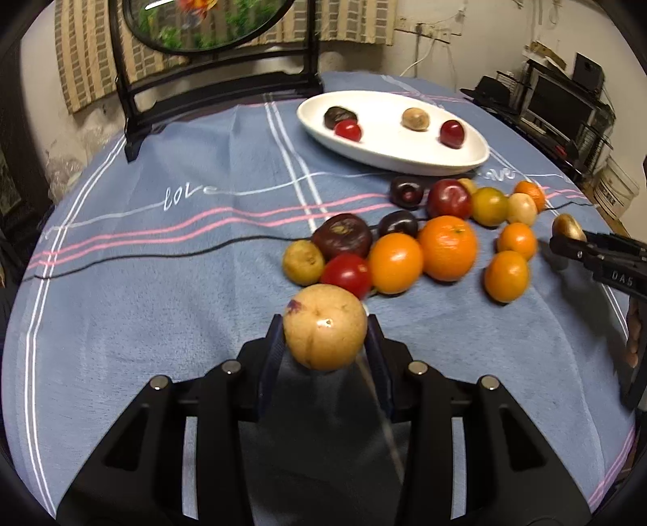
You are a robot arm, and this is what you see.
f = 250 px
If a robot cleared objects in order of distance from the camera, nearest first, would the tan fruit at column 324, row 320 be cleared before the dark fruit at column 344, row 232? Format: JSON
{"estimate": "yes"}

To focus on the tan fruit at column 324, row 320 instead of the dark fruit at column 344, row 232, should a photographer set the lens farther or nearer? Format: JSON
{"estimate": "nearer"}

